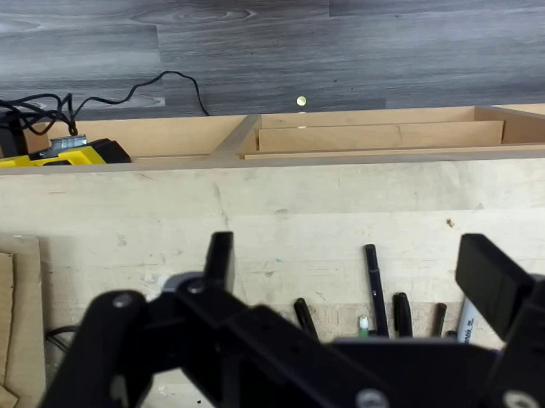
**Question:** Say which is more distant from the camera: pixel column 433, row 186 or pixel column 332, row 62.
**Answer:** pixel column 332, row 62

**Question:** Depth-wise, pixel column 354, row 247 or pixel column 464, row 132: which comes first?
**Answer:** pixel column 354, row 247

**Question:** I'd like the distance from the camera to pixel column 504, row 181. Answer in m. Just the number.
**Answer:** 0.361

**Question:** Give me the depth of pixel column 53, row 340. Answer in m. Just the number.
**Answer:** 0.416

